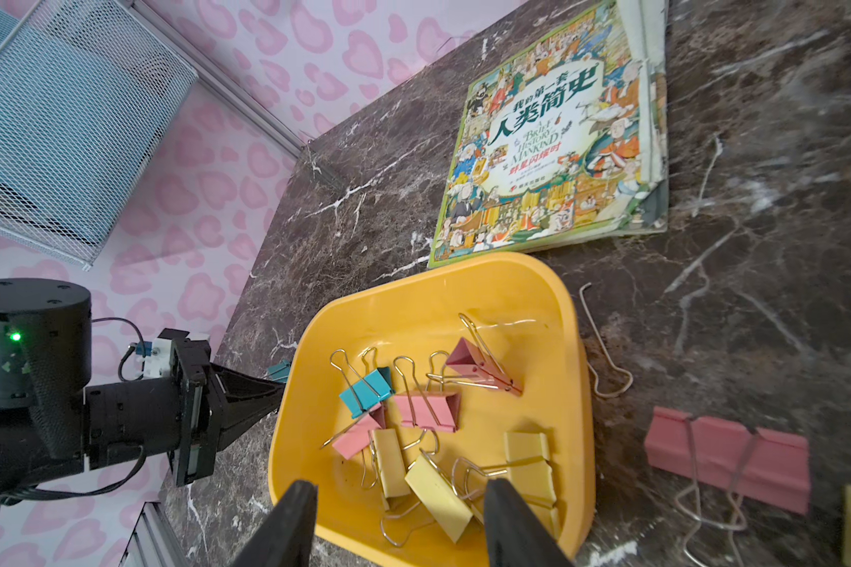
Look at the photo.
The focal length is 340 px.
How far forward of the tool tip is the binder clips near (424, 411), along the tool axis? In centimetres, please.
13.7
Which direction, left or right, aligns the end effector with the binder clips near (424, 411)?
right
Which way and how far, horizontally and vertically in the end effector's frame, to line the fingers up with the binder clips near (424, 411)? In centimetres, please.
right: 2.2 / down: 9.6
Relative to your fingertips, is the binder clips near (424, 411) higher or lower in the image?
higher
